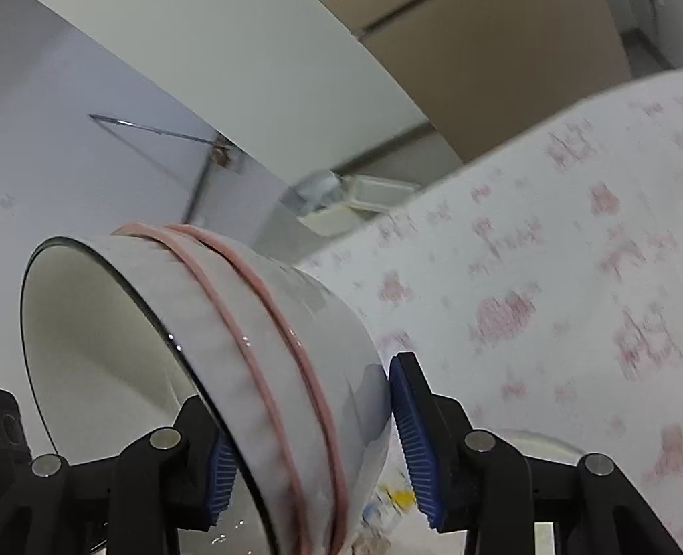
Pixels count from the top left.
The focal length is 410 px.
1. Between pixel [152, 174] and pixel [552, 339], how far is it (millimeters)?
2921 mm
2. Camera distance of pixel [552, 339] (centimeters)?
25.5 cm
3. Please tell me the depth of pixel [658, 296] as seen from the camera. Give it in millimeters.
212 mm
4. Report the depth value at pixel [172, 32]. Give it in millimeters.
1199 mm
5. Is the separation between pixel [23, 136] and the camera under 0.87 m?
No
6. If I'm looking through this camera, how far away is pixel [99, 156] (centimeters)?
232.8 cm
